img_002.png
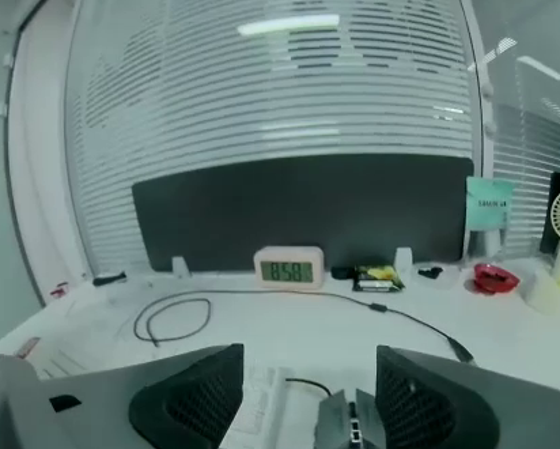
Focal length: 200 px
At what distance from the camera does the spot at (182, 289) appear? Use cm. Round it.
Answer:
44cm
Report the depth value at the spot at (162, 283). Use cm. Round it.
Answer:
48cm
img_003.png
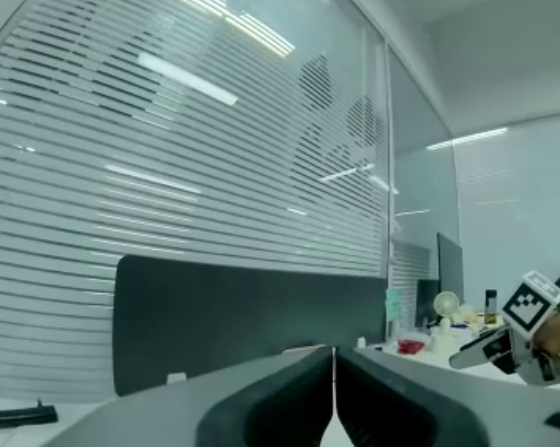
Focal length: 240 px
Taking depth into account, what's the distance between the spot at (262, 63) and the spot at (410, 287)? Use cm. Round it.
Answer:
108cm
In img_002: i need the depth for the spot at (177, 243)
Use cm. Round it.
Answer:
49cm
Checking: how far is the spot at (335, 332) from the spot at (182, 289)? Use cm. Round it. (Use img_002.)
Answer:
35cm
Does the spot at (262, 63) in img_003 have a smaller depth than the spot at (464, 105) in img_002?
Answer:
no
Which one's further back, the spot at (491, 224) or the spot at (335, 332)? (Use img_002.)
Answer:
the spot at (491, 224)
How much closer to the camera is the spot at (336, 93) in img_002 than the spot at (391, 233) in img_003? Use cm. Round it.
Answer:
49cm
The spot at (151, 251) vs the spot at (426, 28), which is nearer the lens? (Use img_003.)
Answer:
the spot at (151, 251)
